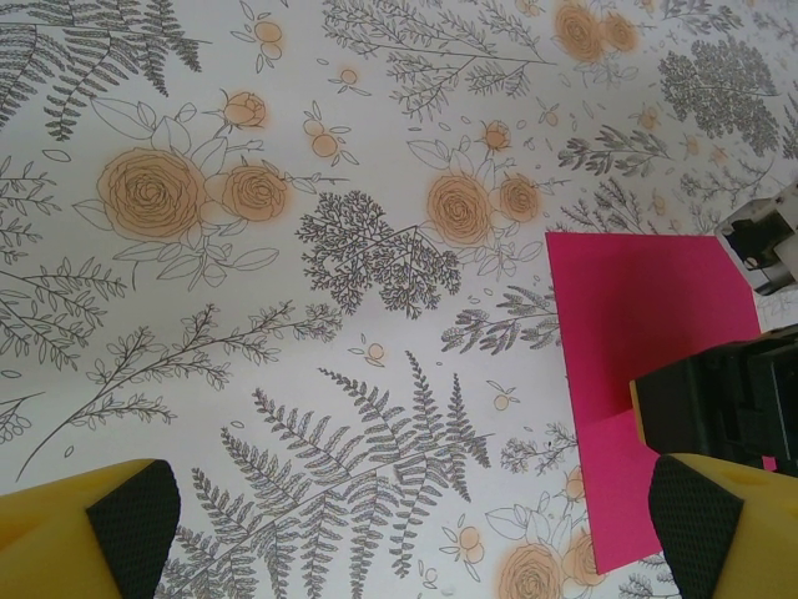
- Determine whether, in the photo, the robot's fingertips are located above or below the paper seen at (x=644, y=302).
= below
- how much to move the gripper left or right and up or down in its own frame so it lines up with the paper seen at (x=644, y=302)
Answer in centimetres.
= 15.1 to the right and 6.4 down
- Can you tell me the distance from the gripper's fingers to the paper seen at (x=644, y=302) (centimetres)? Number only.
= 26.5
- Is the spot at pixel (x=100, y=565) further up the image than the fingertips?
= no
